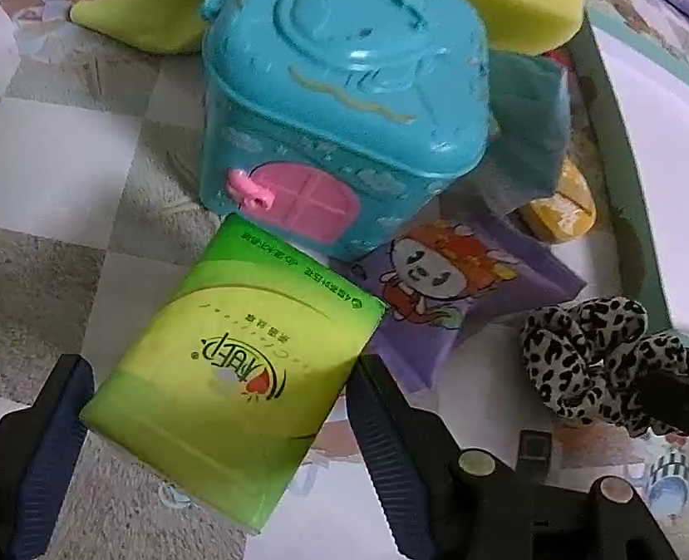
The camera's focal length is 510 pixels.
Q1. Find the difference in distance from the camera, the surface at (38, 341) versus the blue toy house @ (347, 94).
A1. Around 3.2 centimeters.

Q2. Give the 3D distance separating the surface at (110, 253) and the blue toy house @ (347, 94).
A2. Around 10.6 centimeters.

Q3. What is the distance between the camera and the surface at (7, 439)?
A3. Around 7.2 centimeters.

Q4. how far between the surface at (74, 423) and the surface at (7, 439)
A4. Around 2.0 centimeters.

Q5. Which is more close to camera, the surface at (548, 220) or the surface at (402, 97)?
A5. The surface at (402, 97).

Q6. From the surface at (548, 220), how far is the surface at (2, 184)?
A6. Around 23.7 centimeters.

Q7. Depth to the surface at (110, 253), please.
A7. Around 16.9 centimeters.

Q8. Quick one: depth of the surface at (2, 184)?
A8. Around 16.1 centimeters.

